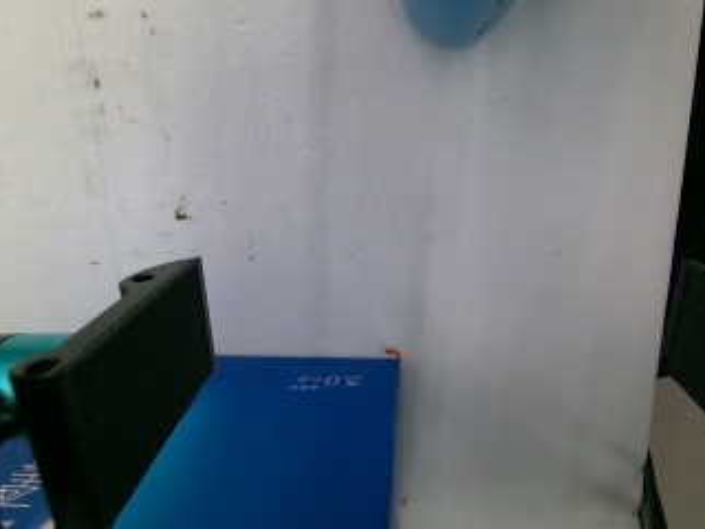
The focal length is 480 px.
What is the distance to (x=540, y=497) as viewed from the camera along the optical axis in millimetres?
274

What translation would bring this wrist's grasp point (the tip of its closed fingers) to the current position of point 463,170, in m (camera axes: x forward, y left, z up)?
(0.125, -0.037, 0.055)

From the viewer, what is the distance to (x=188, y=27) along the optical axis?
23.8 cm

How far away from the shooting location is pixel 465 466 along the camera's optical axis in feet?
0.90

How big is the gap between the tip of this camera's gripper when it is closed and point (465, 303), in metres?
0.15

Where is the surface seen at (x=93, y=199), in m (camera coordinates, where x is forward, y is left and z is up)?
(0.265, 0.136, 0.034)

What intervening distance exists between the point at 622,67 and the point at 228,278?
0.741 ft

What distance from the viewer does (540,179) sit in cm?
23.3

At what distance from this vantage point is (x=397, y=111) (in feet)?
0.77

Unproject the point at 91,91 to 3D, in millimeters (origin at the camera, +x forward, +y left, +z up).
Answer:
(252, 131, 87)

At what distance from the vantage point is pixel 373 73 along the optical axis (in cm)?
23.2

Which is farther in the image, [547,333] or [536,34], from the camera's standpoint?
[547,333]

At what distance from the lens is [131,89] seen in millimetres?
249

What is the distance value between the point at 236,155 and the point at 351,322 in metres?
0.11

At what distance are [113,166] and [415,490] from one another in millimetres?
247

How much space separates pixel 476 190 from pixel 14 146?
24.1cm

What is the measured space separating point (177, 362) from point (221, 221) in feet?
0.57

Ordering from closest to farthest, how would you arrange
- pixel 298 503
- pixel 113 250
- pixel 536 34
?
pixel 298 503 < pixel 536 34 < pixel 113 250

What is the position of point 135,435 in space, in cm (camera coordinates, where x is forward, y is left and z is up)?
(8.0, 3.5, -2.8)

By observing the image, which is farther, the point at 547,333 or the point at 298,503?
the point at 547,333

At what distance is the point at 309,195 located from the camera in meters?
0.25

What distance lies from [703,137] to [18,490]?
1.357 feet

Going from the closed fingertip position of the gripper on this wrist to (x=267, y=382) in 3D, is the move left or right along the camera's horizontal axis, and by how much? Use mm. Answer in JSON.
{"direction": "left", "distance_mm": 62}

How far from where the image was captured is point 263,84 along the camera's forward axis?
0.24m

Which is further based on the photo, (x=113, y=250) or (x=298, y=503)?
(x=113, y=250)

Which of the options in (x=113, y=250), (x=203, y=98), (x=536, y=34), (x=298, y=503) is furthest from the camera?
(x=113, y=250)

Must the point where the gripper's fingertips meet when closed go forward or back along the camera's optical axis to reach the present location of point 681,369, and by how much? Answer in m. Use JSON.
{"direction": "back", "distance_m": 0.025}
